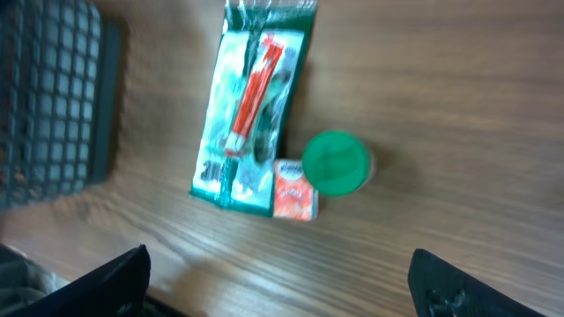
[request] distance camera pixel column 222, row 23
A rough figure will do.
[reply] 44 cm
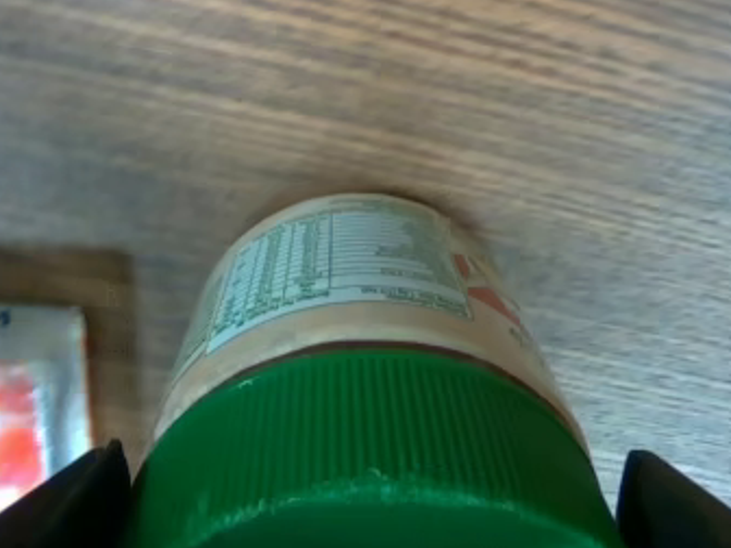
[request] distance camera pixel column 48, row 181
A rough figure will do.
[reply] 14 cm
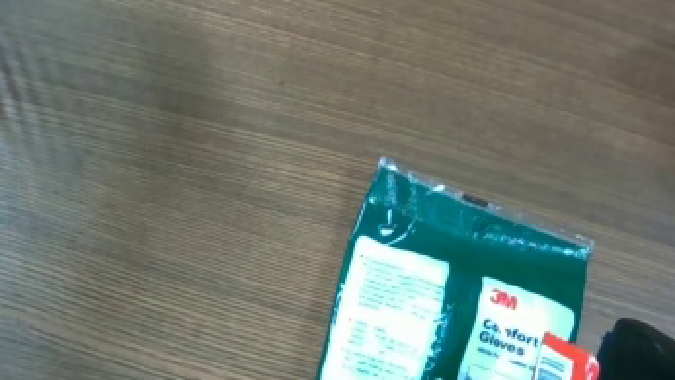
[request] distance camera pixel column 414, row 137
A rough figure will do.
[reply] 38 cm
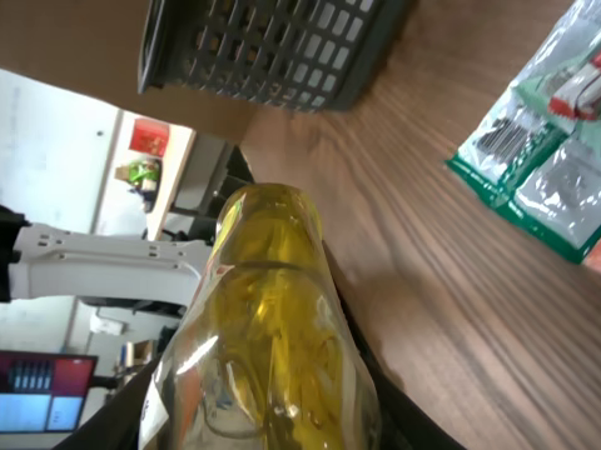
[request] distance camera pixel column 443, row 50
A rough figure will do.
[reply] 44 cm
